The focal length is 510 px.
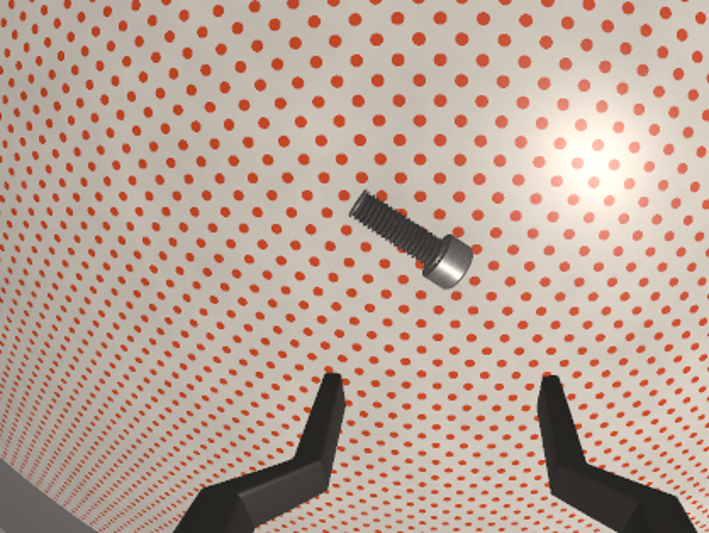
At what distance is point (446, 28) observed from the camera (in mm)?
203

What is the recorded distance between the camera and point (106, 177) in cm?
27.2

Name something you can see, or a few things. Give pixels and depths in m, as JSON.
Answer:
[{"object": "bolt", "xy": [414, 240], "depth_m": 0.237}]

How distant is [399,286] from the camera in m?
0.273

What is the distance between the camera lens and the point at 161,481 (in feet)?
1.386

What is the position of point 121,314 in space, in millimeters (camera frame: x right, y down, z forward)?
(-160, 34, 323)

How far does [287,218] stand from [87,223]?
13.7cm

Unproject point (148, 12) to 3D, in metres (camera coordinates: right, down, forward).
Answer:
(-0.108, -0.125, 0.221)

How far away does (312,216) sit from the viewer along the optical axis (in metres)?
0.261

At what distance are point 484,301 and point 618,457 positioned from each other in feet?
0.580

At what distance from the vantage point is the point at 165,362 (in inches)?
13.28

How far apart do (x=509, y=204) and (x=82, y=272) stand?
10.76 inches

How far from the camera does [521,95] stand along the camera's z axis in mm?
212

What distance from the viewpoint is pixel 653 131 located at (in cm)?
20.6
